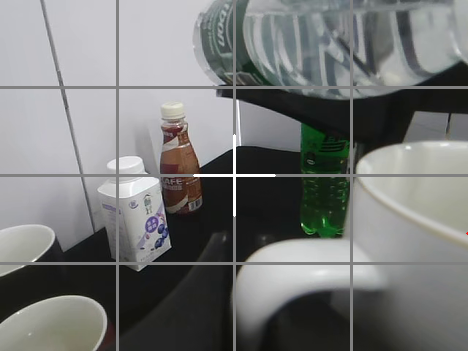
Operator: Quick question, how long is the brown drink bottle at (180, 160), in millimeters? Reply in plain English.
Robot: Taking its longest dimension, the brown drink bottle at (180, 160) measures about 160 millimeters.
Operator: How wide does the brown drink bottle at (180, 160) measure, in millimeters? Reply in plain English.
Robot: A gripper closing on the brown drink bottle at (180, 160) needs an opening of about 52 millimeters.
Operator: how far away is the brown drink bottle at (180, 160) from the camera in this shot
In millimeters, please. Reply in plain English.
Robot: From where the picture was taken, the brown drink bottle at (180, 160) is about 509 millimeters away.
